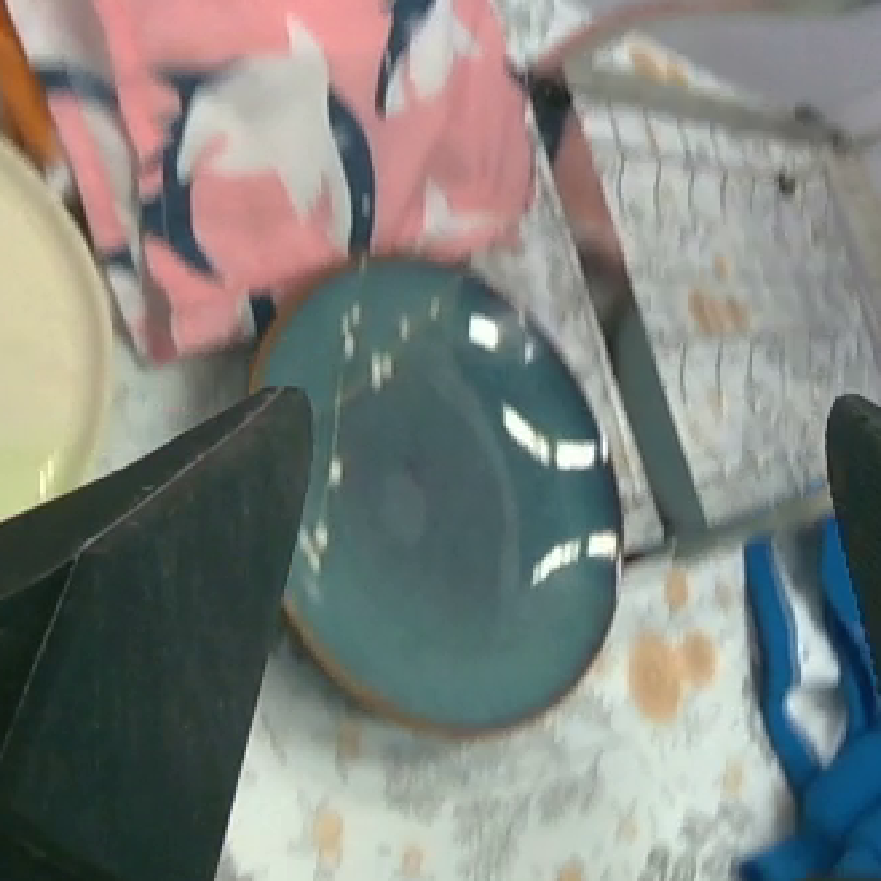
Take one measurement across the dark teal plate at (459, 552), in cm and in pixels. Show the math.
Physical span ≈ 20.7 cm
Opposite edges: (413, 261), (475, 731)
Span in the image = √((475 - 413)² + (731 - 261)²) = 474 px
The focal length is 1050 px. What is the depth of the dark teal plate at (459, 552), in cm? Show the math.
Depth = focal length × physical span / span in the image = 1050 × 20.7 / 474 = 45.9 cm
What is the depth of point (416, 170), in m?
0.49
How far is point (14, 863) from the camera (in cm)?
7.4
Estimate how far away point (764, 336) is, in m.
0.79
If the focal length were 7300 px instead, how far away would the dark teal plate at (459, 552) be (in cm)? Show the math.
Depth = focal length × physical span / span in the image = 7300 × 20.7 / 474 = 318.8 cm
